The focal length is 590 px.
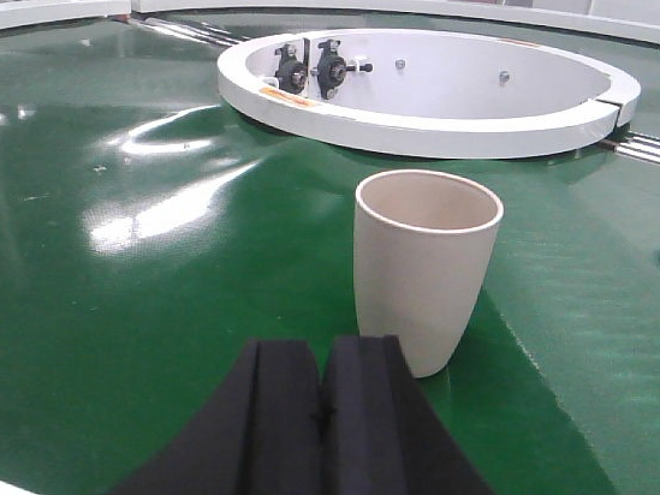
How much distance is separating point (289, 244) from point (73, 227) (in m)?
0.170

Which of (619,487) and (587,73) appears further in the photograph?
(587,73)

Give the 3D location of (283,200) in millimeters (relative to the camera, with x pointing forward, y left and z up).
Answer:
(536, 42, 43)

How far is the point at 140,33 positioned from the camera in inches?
46.11

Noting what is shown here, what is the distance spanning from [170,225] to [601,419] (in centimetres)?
33.4

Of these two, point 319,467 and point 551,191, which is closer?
point 319,467

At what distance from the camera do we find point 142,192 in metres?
0.530

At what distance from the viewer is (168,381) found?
0.326 metres

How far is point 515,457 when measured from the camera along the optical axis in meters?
0.300

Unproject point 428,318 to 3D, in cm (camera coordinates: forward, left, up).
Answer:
(31.1, -5.1, -3.7)

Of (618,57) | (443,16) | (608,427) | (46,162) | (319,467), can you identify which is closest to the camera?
(319,467)

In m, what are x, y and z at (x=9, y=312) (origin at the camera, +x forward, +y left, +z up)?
(0.367, 0.198, -0.040)

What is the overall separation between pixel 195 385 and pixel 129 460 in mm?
56

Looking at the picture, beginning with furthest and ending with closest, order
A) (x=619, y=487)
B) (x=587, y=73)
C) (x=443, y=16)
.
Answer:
(x=443, y=16) → (x=587, y=73) → (x=619, y=487)

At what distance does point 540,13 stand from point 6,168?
4.592ft

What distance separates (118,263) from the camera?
42.5 cm

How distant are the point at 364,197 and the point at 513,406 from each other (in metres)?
0.140

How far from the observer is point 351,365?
10.4 centimetres

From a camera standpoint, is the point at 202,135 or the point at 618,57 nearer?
the point at 202,135

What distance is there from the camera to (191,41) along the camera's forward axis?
3.701 ft

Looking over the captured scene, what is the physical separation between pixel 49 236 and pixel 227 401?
407 mm

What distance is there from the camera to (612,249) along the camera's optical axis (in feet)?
1.609

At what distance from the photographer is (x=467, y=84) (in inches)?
45.14
